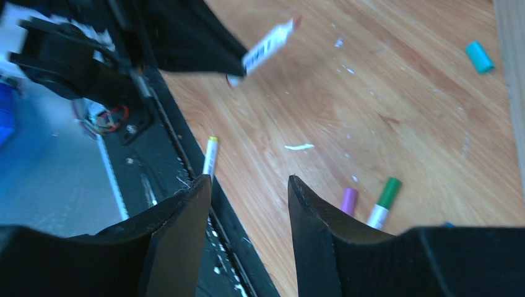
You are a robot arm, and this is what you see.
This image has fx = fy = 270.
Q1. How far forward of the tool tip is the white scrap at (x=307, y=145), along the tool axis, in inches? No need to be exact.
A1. 5in.

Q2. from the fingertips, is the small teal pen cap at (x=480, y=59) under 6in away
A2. no

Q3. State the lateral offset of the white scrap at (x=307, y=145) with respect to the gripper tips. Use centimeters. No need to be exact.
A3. About 6cm right.

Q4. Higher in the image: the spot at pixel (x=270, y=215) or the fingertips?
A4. In the image, the fingertips appear higher than the spot at pixel (x=270, y=215).

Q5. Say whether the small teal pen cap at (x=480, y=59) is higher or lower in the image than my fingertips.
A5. The small teal pen cap at (x=480, y=59) is higher in the image.

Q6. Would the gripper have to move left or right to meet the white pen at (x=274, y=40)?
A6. The white pen at (x=274, y=40)? right.

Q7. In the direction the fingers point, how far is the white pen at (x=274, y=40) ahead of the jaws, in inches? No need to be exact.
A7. Roughly 4in ahead of the tips.

